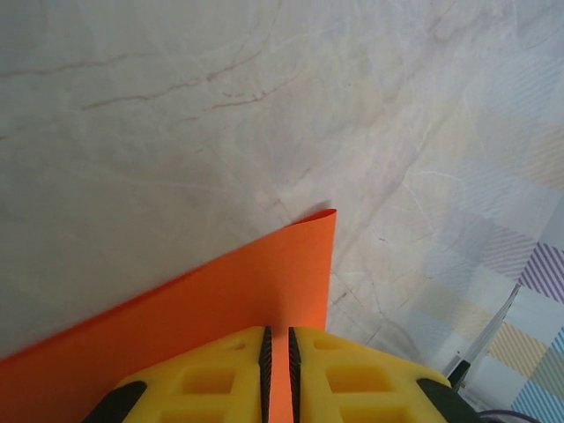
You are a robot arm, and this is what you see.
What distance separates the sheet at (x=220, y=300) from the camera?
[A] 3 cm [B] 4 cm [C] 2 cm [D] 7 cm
[D] 7 cm
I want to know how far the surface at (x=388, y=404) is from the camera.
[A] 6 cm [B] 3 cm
[A] 6 cm
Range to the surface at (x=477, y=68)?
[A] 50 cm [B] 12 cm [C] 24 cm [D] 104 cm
[B] 12 cm
